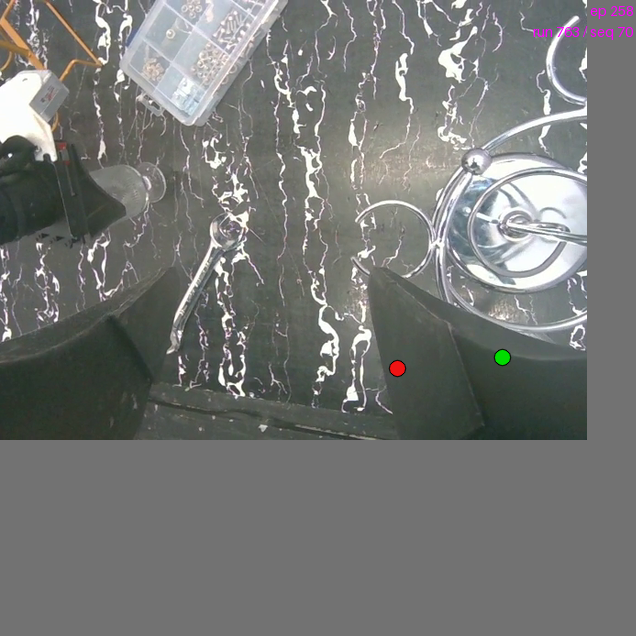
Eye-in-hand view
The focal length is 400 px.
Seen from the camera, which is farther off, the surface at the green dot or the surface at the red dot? the surface at the red dot
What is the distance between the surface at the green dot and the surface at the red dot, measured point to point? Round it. about 6 cm
